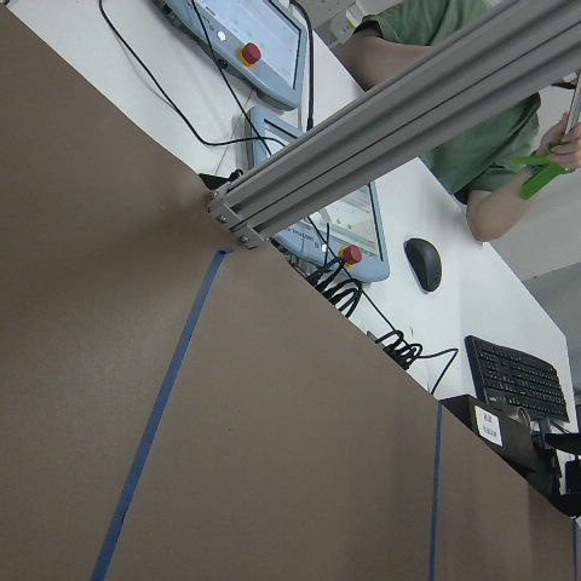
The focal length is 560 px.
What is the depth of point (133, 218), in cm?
49.6
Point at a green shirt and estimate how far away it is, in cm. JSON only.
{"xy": [472, 162], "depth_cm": 133.4}
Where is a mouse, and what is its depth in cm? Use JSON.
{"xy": [424, 257], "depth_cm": 105.8}
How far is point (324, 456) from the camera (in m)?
0.568
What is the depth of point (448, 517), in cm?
68.6
